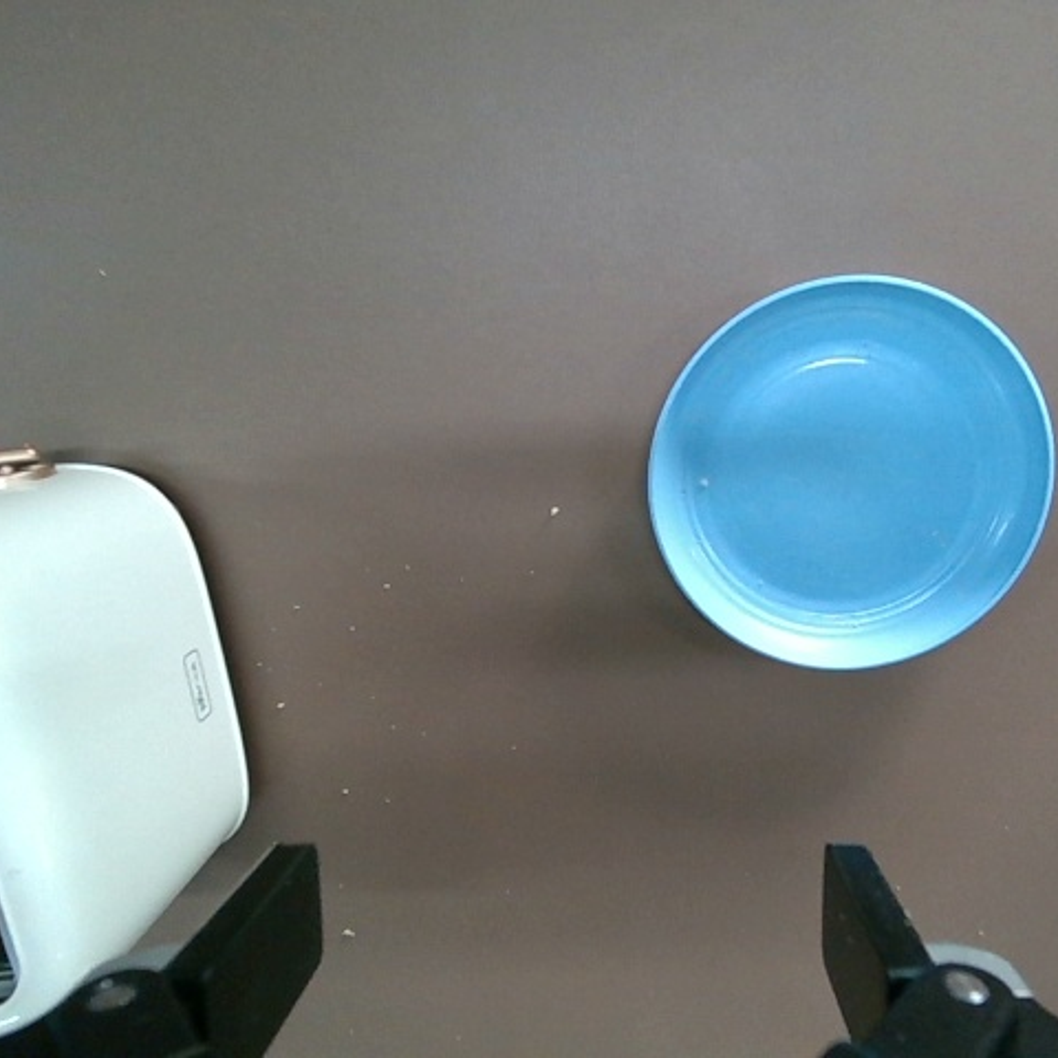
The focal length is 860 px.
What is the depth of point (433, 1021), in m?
0.550
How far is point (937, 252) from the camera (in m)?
0.415
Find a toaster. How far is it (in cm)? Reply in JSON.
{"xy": [80, 748], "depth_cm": 35.5}
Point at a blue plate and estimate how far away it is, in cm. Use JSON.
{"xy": [854, 441], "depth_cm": 43.5}
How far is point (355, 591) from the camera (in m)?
0.472
